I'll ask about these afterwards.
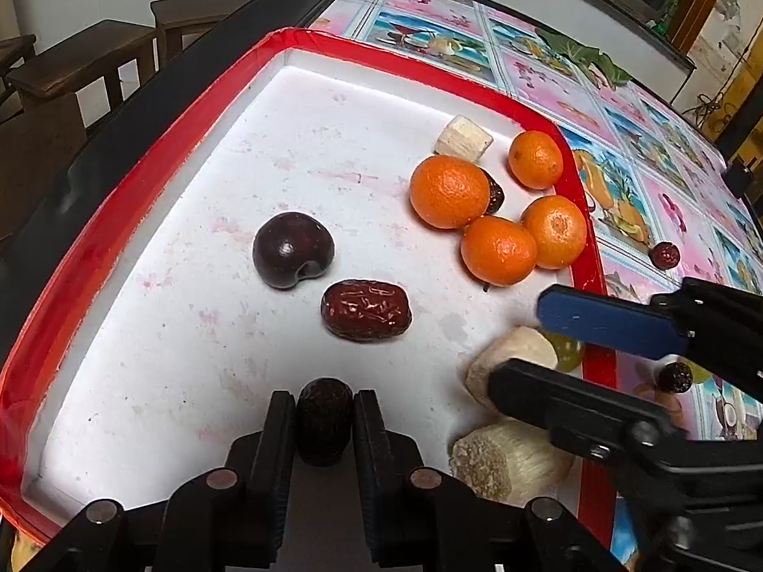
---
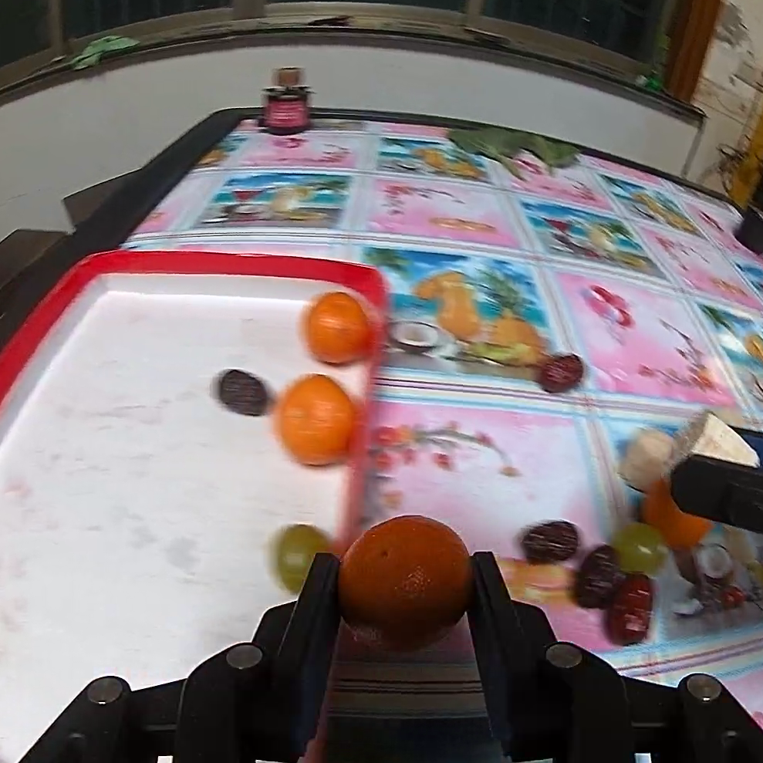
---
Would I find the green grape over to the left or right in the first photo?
Right.
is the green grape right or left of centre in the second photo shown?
Right.
